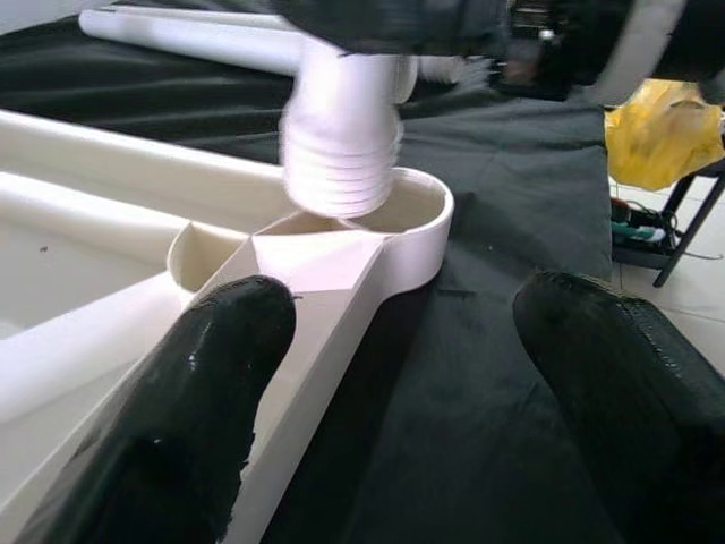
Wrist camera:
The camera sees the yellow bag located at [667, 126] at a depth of 75.7 cm.
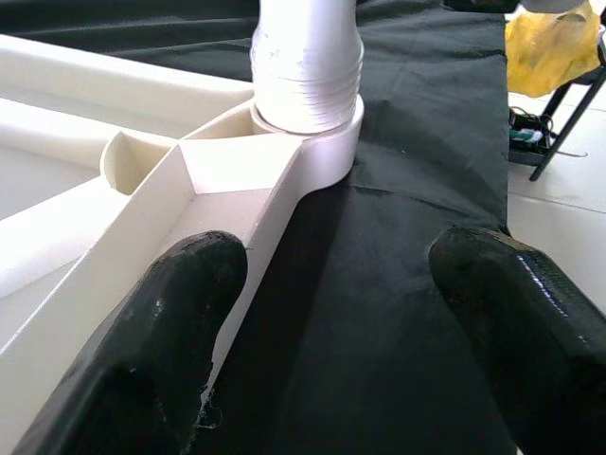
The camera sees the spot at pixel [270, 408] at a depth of 15.1 cm.
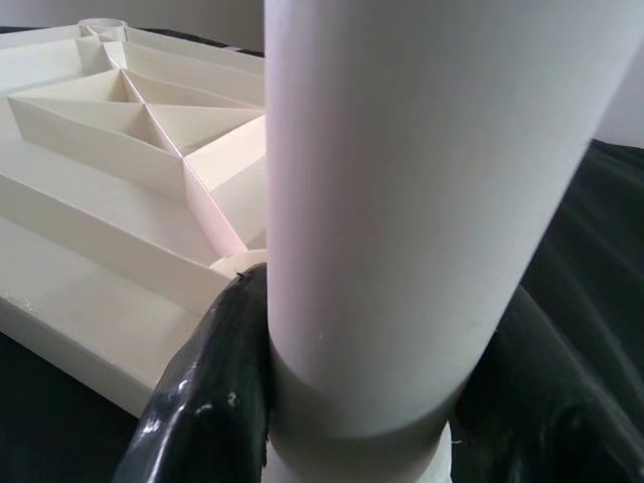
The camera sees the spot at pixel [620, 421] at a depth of 5.6 cm.
